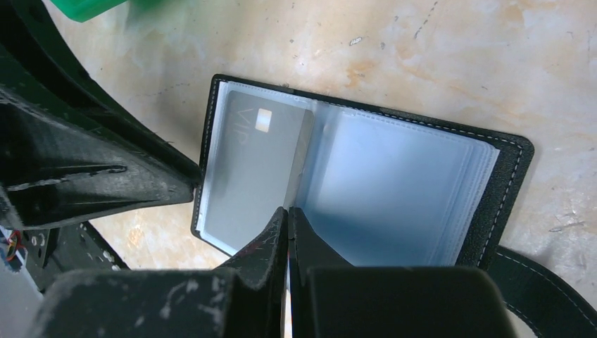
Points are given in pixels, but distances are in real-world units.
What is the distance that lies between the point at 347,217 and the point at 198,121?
115mm

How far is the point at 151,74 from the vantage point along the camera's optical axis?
0.216 metres

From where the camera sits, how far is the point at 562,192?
0.105 m

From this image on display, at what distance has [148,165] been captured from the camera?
0.150m

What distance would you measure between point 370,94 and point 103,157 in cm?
13.0

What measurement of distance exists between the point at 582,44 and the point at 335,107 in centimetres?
8.9

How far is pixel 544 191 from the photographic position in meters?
0.108

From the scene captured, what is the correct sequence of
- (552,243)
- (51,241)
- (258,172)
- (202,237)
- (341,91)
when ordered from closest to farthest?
(552,243) < (341,91) < (258,172) < (202,237) < (51,241)

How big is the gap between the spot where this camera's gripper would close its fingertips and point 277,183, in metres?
0.019

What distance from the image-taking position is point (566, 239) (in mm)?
106

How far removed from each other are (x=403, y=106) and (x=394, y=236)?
0.183ft

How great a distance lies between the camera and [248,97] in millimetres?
167

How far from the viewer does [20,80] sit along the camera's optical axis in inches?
4.91

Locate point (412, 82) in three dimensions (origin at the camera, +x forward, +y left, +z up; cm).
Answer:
(12.8, -4.8, 3.8)

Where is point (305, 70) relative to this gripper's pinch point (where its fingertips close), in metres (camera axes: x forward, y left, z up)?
(0.004, -0.007, 0.071)

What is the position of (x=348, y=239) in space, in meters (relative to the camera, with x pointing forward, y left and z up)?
(0.140, -0.023, -0.031)

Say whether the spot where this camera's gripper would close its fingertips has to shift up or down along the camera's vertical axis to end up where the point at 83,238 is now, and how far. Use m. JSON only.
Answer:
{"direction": "down", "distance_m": 0.043}

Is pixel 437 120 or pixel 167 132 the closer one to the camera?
pixel 437 120

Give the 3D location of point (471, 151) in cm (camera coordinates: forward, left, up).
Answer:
(11.4, -6.5, 0.8)

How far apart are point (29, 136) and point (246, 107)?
0.100 metres

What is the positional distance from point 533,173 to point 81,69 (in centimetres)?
21.4

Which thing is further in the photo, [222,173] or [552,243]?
[222,173]

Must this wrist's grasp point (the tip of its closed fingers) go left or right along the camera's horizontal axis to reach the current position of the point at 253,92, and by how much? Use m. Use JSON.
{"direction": "left", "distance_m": 0.021}

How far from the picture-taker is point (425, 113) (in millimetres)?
126

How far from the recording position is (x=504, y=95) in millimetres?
112

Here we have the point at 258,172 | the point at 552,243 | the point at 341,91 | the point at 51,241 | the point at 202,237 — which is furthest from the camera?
the point at 51,241

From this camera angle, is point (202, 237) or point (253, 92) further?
point (202, 237)
